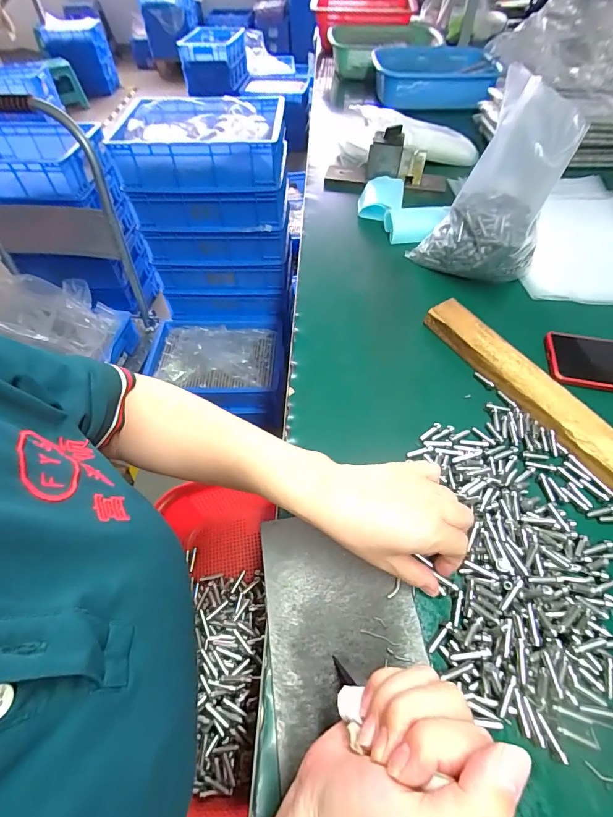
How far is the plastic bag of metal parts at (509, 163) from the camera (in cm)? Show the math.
Edge pixels: (557, 93), (456, 277)
Physical size: about 25.6 cm
Size in the image = sqrt((557 - 456)^2 + (277 - 93)^2) = 210 px
Focal length: about 390 px
Distance from the camera = focal length * physical size / size in the image = 390 * 25.6 / 210 = 47.5 cm
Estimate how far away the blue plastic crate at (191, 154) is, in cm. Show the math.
Edge pixels: (106, 143), (286, 143)
Physical size: about 46.9 cm
Size in the image = 286 - 106 = 180 px
Distance from the camera = focal length * physical size / size in the image = 390 * 46.9 / 180 = 101.6 cm
